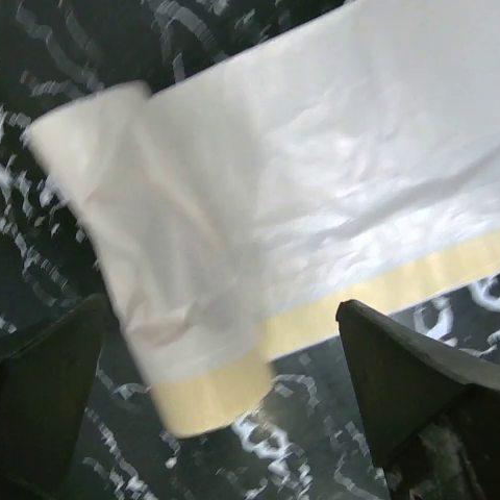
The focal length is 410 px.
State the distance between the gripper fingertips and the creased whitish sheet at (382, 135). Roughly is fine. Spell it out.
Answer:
one hundred forty-six millimetres
